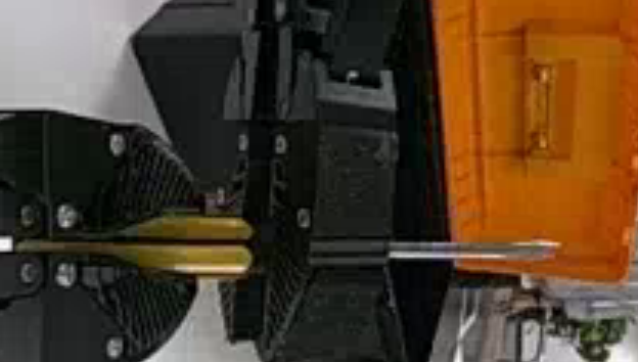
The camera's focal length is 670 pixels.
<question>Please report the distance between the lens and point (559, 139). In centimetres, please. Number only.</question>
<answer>58.9</answer>
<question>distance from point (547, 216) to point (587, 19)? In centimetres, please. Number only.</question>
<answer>21.4</answer>
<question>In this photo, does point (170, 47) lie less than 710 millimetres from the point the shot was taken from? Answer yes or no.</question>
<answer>Yes</answer>
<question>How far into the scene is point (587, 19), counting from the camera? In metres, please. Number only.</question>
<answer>0.518</answer>
